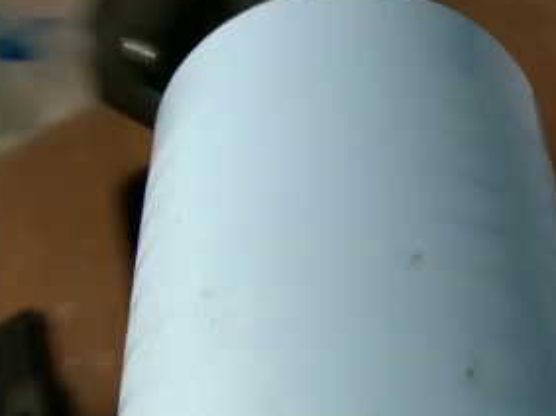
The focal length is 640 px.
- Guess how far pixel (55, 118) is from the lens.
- 97.5 centimetres
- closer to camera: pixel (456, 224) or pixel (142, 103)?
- Pixel (456, 224)
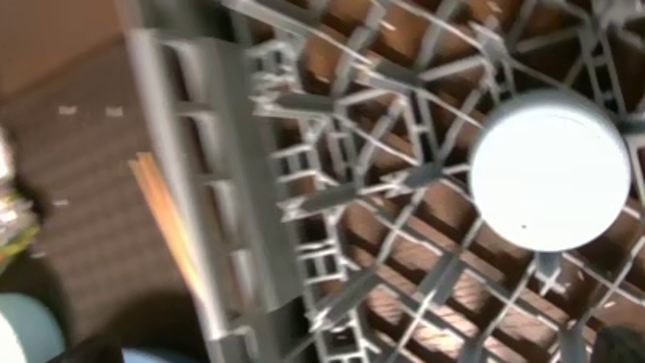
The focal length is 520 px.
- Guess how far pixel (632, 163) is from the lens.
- 25.3 centimetres
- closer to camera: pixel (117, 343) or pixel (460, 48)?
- Pixel (460, 48)
